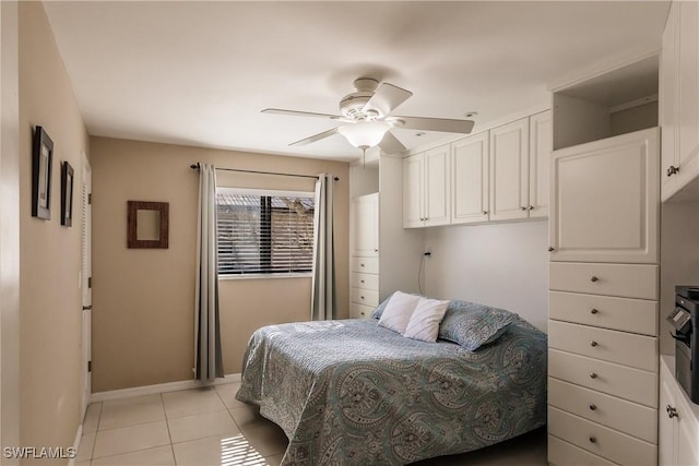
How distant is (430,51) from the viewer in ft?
7.48

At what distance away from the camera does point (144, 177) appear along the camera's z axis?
4.22 meters

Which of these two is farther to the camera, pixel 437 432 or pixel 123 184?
pixel 123 184

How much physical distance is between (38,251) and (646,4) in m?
2.73

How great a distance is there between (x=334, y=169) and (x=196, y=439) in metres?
3.12

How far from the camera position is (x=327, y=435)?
8.04 feet

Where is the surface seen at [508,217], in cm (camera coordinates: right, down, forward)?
(124, -12, 339)

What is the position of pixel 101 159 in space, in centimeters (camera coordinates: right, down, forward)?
(-232, -68, 404)

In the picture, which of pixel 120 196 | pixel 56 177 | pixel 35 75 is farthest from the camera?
pixel 120 196

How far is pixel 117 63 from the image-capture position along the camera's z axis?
244 centimetres

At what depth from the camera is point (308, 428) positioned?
2.51 m

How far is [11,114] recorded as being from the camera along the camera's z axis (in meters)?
0.97

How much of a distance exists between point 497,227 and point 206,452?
2.94m

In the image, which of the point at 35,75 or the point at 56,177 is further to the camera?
the point at 56,177

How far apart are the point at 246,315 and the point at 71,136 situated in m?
2.52

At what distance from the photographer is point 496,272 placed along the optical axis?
3.88 metres

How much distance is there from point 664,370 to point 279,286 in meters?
3.61

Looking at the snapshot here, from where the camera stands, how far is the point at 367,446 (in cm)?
251

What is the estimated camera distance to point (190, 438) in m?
3.23

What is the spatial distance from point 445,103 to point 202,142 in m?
2.44

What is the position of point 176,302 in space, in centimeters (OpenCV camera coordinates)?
(-173, 70, 434)

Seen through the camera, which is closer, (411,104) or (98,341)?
(411,104)

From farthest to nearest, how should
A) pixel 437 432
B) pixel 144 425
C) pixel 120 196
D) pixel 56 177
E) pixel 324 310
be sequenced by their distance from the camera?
pixel 324 310, pixel 120 196, pixel 144 425, pixel 437 432, pixel 56 177
